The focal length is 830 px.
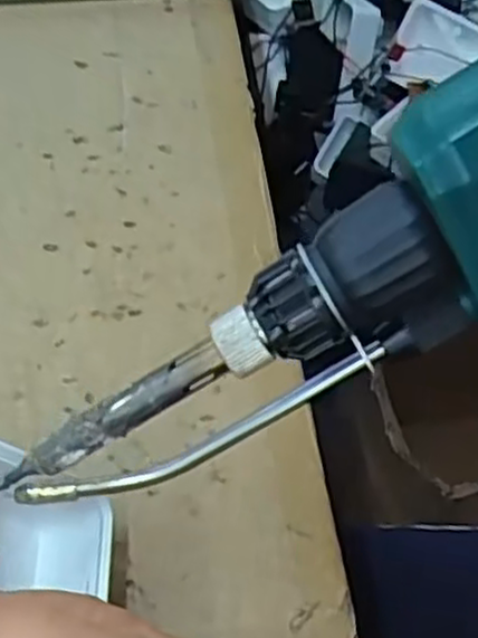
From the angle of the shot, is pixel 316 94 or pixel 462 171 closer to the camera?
pixel 462 171

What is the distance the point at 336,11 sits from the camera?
2.189 feet

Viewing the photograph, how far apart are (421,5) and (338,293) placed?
516mm

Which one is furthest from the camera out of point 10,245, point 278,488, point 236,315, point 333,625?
point 10,245

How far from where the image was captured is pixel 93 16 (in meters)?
0.34

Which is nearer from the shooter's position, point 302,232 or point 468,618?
point 468,618

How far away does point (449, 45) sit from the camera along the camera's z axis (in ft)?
1.99

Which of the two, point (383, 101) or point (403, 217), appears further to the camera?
point (383, 101)

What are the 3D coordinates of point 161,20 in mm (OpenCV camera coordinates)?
(-30, -115, 343)

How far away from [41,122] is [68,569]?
0.17 metres

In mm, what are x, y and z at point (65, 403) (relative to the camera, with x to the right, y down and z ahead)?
(-49, 24, 236)

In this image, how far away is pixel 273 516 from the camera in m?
0.21

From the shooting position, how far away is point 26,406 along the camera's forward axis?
0.24m

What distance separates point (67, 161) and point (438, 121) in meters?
0.18

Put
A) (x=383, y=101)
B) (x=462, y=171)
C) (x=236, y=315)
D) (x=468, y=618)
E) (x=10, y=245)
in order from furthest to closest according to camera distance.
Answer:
(x=383, y=101), (x=468, y=618), (x=10, y=245), (x=236, y=315), (x=462, y=171)

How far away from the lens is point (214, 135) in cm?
30.4

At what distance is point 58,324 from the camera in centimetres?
25.3

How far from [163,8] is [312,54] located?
1.109ft

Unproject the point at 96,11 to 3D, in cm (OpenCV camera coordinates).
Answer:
(-5.5, -11.9, 34.5)

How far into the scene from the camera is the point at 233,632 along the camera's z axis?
0.19 m

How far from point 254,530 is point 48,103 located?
181mm

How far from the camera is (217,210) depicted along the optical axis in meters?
0.28

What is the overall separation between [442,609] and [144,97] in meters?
0.27
